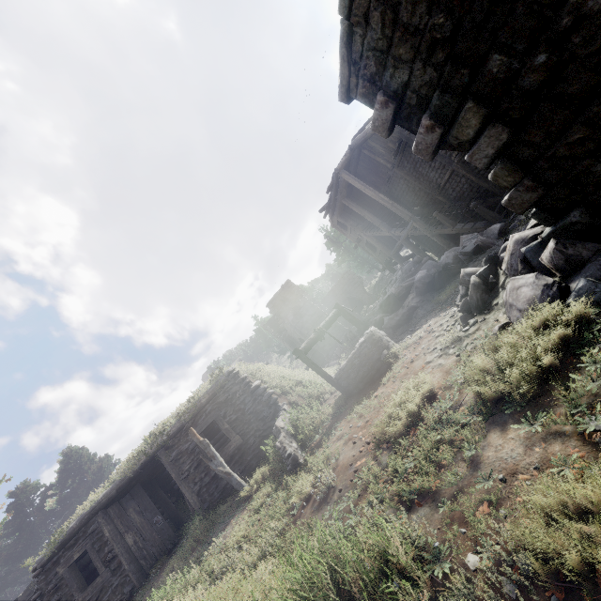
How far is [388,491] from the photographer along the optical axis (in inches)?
143

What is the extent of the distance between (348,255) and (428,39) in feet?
116

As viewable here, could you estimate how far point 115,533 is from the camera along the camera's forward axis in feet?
30.6

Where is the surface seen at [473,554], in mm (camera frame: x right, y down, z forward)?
(1350, 1980, 2342)

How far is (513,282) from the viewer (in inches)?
183

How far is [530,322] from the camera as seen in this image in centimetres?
415

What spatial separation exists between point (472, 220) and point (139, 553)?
2043 centimetres

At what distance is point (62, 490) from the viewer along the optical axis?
36938mm

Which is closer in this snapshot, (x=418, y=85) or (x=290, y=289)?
(x=418, y=85)

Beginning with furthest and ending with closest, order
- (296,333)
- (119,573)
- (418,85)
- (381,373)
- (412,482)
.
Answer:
1. (296,333)
2. (119,573)
3. (381,373)
4. (418,85)
5. (412,482)

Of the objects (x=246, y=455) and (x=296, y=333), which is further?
(x=296, y=333)

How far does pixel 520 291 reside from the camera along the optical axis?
4418 millimetres

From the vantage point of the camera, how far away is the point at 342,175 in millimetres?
18172

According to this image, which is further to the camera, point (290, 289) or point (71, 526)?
point (290, 289)

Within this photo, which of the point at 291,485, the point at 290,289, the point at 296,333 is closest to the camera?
the point at 291,485

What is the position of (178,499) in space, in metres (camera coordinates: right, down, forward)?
(-6.66, 10.88, 16.47)

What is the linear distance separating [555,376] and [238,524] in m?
6.59

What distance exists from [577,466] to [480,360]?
1862mm

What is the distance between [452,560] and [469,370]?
2.40 meters

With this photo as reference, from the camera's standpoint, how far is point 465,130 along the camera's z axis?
4.27 metres

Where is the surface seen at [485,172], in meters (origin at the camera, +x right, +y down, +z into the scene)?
(8.65, -5.98, 14.02)

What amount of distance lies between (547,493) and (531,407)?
3.63 ft

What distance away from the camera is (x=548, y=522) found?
2.05 m
